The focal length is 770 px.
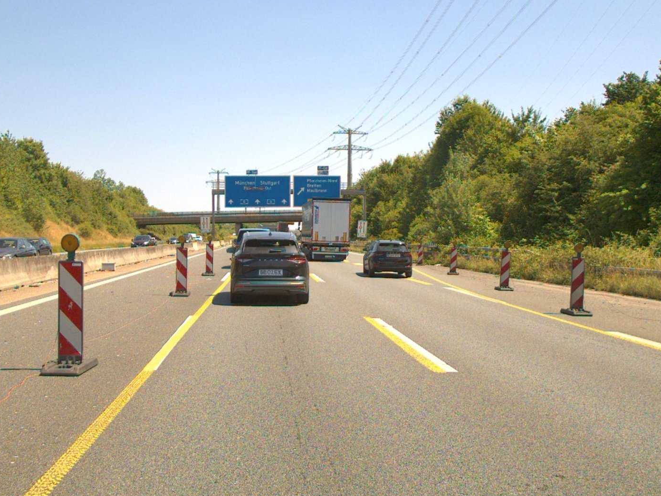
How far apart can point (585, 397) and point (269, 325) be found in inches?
256

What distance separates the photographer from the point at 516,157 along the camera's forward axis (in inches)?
2157

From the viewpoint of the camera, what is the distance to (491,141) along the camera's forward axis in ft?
224

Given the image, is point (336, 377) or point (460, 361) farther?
point (460, 361)

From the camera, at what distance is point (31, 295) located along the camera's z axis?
18744mm

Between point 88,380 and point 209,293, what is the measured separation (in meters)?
12.6

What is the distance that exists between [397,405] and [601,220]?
95.3 feet

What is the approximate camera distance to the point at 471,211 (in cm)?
5115

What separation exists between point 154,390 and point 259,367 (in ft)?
5.69

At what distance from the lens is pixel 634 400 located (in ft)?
25.4

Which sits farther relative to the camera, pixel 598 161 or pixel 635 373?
pixel 598 161

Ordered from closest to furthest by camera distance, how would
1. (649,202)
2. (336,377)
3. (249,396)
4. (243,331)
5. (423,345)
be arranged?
(249,396), (336,377), (423,345), (243,331), (649,202)

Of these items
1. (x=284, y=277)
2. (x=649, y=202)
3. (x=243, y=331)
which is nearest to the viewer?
(x=243, y=331)

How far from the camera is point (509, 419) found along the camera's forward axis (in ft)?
22.2

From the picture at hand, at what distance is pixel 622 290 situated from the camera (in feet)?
81.3

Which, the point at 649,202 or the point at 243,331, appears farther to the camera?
the point at 649,202

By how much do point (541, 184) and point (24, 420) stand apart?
132 feet

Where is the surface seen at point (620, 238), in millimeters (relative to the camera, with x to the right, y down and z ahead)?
(11760, -347, 31700)

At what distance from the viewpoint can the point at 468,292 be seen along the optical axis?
2295 cm

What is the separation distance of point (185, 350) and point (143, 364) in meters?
1.27

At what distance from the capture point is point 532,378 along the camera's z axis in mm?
8799

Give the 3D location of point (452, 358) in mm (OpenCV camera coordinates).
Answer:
(1573, 1363, 10016)

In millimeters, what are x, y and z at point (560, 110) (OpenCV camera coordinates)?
(14897, -8473, 50232)
